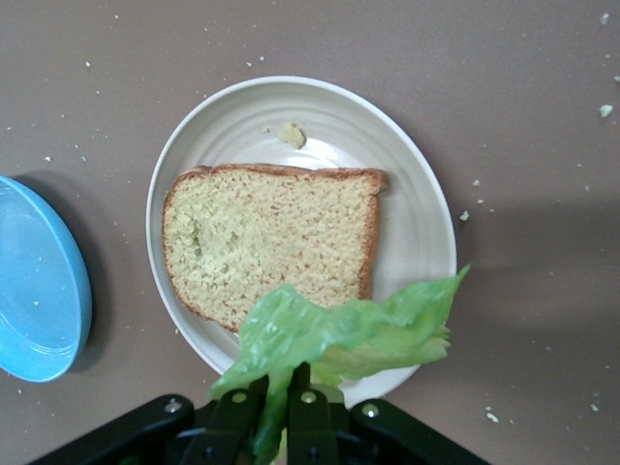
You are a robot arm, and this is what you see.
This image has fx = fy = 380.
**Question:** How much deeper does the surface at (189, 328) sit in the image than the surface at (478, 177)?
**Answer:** approx. 71 mm

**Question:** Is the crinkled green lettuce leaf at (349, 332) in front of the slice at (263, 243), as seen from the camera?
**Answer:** yes

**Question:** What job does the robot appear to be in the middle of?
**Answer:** Making a sandwich

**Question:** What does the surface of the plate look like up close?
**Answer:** It is pale and glossy with faint circular ridges.

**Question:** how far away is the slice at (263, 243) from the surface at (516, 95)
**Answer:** approx. 156 mm

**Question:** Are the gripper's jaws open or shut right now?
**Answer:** They are closed around a piece of lettuce.

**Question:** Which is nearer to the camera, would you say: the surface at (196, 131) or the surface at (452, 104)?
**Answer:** the surface at (452, 104)

